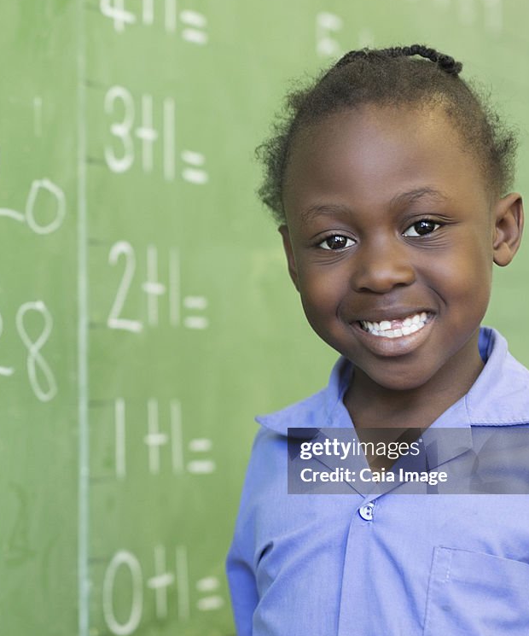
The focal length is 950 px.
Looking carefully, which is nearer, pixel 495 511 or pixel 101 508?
pixel 495 511

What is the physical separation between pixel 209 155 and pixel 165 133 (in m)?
0.08

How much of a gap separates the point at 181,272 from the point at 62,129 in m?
0.24

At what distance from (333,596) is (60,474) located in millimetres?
463

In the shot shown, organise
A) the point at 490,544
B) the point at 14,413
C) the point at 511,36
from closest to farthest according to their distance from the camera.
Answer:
the point at 490,544, the point at 14,413, the point at 511,36

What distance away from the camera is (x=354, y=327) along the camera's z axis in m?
0.75

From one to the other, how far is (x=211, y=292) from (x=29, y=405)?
311 millimetres

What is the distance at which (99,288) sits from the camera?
1139 mm

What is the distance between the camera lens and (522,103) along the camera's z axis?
1834 mm

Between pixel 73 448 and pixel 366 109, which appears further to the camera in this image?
pixel 73 448

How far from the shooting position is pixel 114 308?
116 centimetres

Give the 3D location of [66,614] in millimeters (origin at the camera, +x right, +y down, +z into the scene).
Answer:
(-229, 343, 1105)

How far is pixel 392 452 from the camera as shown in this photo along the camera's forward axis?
0.81m

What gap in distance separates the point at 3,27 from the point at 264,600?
0.67m

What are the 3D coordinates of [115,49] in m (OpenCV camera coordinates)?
(-0.18, -0.33, 1.16)

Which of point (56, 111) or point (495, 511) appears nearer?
point (495, 511)

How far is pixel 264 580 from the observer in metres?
0.81

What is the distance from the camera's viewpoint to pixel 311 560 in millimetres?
757

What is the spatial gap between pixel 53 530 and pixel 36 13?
59 centimetres

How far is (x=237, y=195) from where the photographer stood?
4.30 ft

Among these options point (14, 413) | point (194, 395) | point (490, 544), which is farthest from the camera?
point (194, 395)

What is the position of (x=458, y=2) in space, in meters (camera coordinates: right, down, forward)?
(0.35, -0.57, 1.70)

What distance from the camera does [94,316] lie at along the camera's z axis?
1134mm
